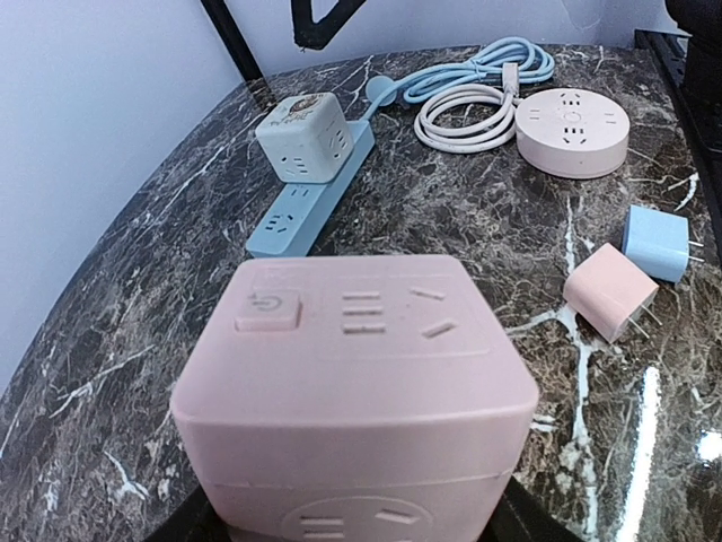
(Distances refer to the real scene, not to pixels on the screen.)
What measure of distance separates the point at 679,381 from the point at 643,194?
14.7cm

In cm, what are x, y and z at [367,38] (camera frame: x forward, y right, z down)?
(59.4, 2.7, -40.8)

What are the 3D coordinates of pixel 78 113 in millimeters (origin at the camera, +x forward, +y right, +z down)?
(452, -415, -241)

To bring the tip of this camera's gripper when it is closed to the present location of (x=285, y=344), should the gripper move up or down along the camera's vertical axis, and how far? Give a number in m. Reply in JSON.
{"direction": "up", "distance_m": 0.041}

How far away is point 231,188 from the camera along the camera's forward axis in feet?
1.39

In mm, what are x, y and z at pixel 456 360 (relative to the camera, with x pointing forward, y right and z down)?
(61, 17, 15)

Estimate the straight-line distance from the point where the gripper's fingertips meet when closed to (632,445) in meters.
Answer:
0.15

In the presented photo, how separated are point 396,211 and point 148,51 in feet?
1.83

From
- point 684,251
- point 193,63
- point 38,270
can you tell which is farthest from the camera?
point 193,63

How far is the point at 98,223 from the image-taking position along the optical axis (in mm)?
512

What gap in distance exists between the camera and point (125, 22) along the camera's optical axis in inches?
18.84

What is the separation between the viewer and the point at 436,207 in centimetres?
29.6

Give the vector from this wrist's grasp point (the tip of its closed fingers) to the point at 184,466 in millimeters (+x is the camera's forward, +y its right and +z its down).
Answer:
(136, -118, 80)

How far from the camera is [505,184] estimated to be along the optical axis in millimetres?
285

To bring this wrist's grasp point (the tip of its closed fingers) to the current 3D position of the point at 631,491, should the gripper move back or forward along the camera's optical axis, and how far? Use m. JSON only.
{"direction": "forward", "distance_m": 0.042}

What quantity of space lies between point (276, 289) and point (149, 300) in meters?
0.33

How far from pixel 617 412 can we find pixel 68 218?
0.66m

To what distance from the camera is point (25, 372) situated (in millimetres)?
372

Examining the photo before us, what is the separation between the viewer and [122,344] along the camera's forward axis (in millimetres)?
328

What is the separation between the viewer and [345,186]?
0.34 metres

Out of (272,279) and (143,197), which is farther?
(143,197)

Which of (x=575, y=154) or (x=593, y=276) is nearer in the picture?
(x=593, y=276)

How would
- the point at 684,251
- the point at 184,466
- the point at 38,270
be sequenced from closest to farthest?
1. the point at 684,251
2. the point at 184,466
3. the point at 38,270

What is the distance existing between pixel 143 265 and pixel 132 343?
4.27 inches

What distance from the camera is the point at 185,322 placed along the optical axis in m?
0.32

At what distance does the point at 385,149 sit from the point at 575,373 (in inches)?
10.60
